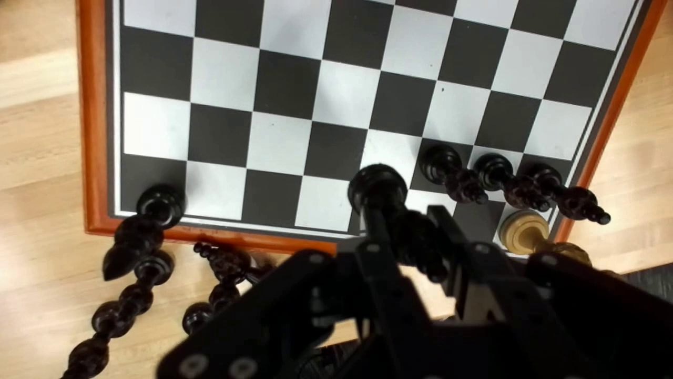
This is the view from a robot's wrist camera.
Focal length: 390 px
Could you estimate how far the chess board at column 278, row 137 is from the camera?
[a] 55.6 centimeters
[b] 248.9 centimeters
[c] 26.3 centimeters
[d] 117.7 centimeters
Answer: c
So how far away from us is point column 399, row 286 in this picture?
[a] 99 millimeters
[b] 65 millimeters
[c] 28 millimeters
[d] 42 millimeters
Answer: a
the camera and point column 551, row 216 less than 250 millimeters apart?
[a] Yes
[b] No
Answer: b
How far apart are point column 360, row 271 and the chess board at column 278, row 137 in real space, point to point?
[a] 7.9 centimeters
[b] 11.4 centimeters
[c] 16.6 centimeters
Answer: c
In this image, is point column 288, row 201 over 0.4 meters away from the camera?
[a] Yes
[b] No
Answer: b
